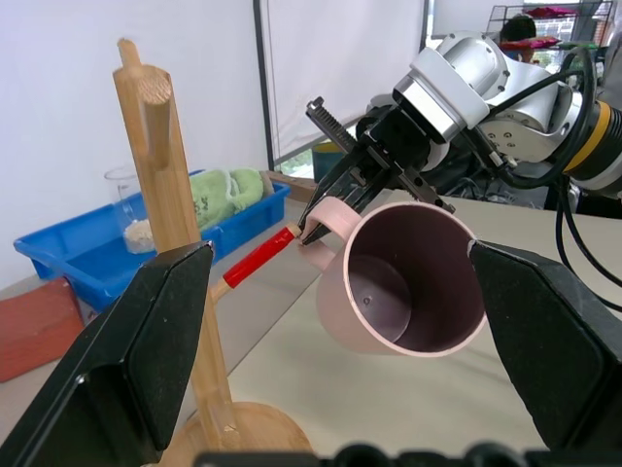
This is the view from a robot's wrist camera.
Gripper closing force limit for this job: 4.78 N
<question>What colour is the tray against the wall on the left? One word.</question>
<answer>Blue</answer>
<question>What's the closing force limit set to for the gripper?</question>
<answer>4.78 N</answer>
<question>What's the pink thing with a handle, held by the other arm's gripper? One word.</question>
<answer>Mug</answer>
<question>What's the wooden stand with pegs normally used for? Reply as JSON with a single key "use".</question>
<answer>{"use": "hanging mugs"}</answer>
<question>Depth ordering question: the red-tipped peg at (x=256, y=264) in front of point (x=585, y=54) relative to the camera?</question>
<answer>Yes</answer>
